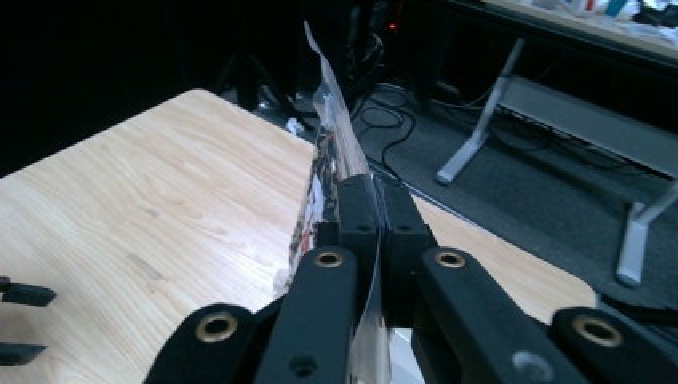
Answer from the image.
Question: how far the point at column 82, row 58 from the point at column 622, row 138
Options: 1842 mm | 4669 mm | 7432 mm | 2933 mm
Answer: 1842 mm

Question: what depth is the point at column 506, row 159 at
Options: 2772 mm | 1613 mm
Answer: 1613 mm

Question: Can you tell how far the point at column 114, row 84 is from the camera?
Options: 1127 mm | 2060 mm | 617 mm
Answer: 1127 mm

